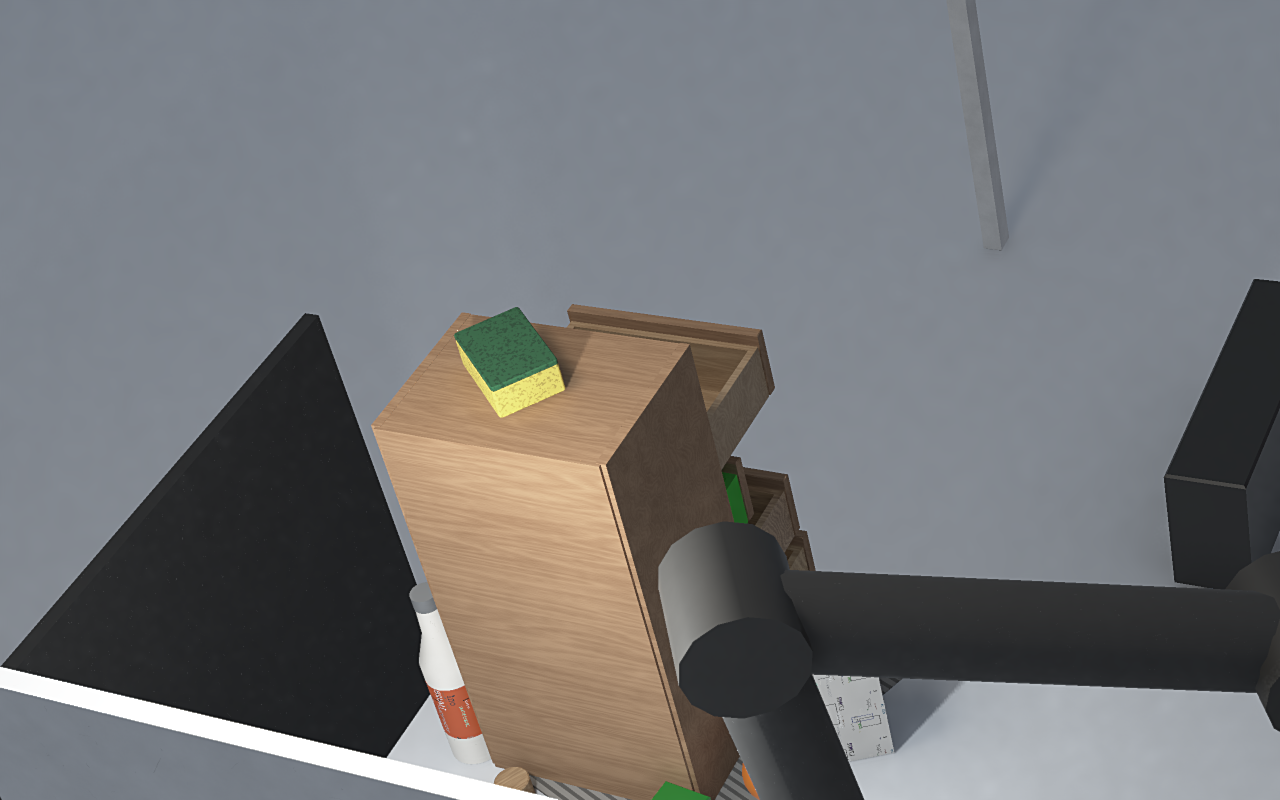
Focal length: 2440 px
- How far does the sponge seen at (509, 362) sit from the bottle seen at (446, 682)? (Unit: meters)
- Approximately 0.43 meters.
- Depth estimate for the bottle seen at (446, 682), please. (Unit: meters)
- The bottle seen at (446, 682) sits about 2.58 meters away.
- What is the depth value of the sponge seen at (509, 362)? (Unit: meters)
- I'd say 2.32 meters.
